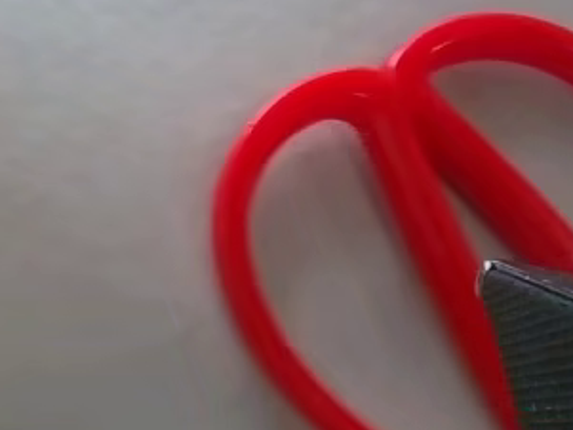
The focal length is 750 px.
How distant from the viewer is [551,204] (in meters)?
0.15

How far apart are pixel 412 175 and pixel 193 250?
0.04 m

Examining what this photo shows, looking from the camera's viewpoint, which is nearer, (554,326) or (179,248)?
(554,326)

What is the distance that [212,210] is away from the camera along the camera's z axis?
0.413 feet

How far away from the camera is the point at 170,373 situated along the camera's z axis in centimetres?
11.1

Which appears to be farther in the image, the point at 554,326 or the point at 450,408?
the point at 450,408

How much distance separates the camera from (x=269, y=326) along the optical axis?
0.12 m

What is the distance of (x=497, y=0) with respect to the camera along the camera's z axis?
16.2cm

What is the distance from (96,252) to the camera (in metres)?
0.12

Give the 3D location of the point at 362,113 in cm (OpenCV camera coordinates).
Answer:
(1.3, -1.8, 13.7)

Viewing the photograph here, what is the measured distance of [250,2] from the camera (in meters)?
0.15

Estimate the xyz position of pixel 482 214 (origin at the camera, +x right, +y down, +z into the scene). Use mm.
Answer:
(35, 0, 143)

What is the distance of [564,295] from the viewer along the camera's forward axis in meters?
0.09

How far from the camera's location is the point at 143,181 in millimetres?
125

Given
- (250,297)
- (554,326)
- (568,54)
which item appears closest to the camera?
(554,326)

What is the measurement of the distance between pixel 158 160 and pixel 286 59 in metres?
0.03

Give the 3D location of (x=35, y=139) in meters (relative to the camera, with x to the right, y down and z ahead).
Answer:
(-0.043, -0.013, 0.126)

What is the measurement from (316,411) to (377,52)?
0.237 feet

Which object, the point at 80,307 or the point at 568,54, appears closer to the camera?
the point at 80,307

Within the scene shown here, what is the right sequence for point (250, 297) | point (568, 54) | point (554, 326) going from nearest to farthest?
point (554, 326), point (250, 297), point (568, 54)

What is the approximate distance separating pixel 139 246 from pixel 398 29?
70 mm
